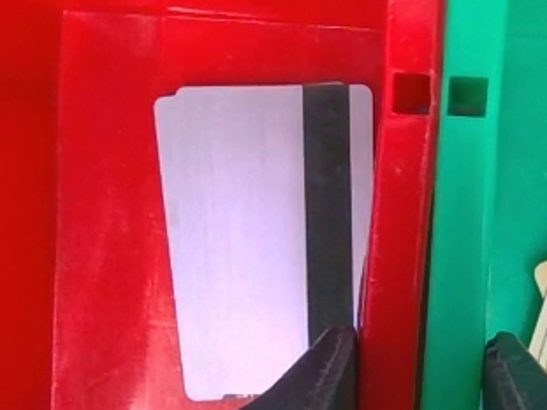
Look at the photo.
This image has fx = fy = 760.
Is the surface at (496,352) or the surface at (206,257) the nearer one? surface at (496,352)
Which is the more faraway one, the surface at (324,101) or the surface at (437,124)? surface at (324,101)
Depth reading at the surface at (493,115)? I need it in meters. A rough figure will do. 0.13
